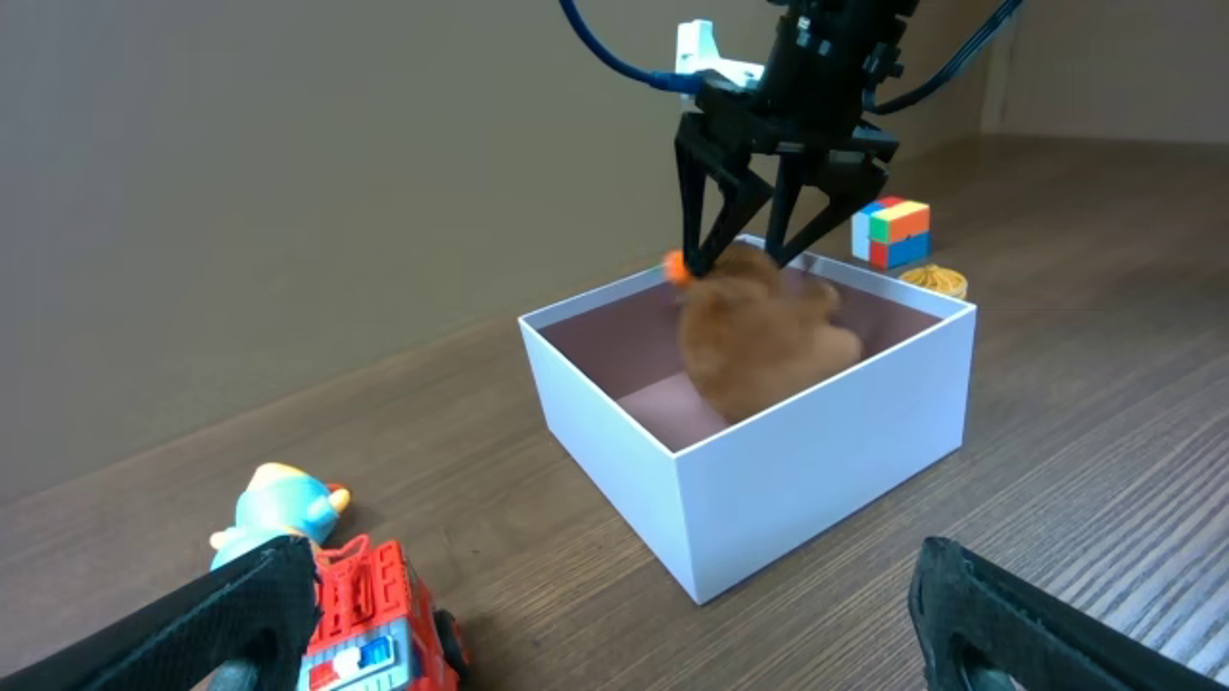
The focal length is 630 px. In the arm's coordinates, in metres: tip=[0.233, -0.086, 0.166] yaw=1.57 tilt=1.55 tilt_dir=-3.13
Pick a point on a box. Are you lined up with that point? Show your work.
Box: at (726, 492)
Where the gripper would land if it went straight down: below the image
Offset right in the image ≈ 0.028 m
Offset up in the image ≈ 0.145 m
Image right, in the arm's axes = (cos(yaw), sin(yaw)) = (cos(1.57), sin(1.57)) = (0.001, 1.000)
Image up, in the arm's axes = (-sin(yaw), cos(yaw)) = (-1.000, 0.001)
Move = offset right × image right + offset up × image up = 0.028 × (0.001, 1.000) + 0.145 × (-1.000, 0.001) = (-0.145, 0.028) m
New position = tip + move = (0.233, -0.086) + (-0.145, 0.028) = (0.088, -0.058) m
Length of the move = √((-0.145)² + 0.028²) = 0.148 m
Lined up (within 0.02 m)? 0.148 ≥ 0.02, so no
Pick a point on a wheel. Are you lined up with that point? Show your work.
Wheel: at (446, 624)
Where the gripper would land if it went straight down: below the image
Offset right in the image ≈ -0.103 m
Offset up in the image ≈ 0.118 m
Image right, in the arm's axes = (cos(yaw), sin(yaw)) = (cos(1.57), sin(1.57)) = (0.001, 1.000)
Image up, in the arm's axes = (-sin(yaw), cos(yaw)) = (-1.000, 0.001)
Move = offset right × image right + offset up × image up = -0.103 × (0.001, 1.000) + 0.118 × (-1.000, 0.001) = (-0.118, -0.103) m
New position = tip + move = (0.233, -0.086) + (-0.118, -0.103) = (0.115, -0.189) m
Length of the move = √((-0.118)² + (-0.103)²) = 0.157 m
Lined up (within 0.02 m)? 0.157 ≥ 0.02, so no
